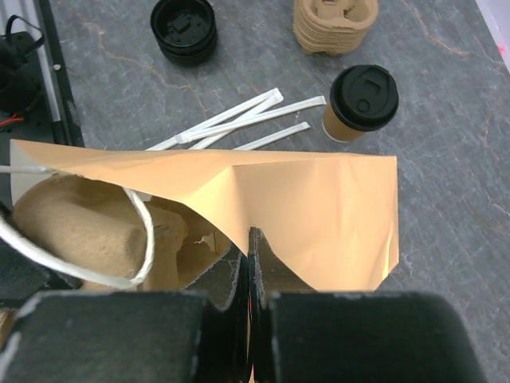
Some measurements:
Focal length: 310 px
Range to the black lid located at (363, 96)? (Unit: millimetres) about 386 mm
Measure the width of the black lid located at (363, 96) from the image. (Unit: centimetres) about 8.4 cm
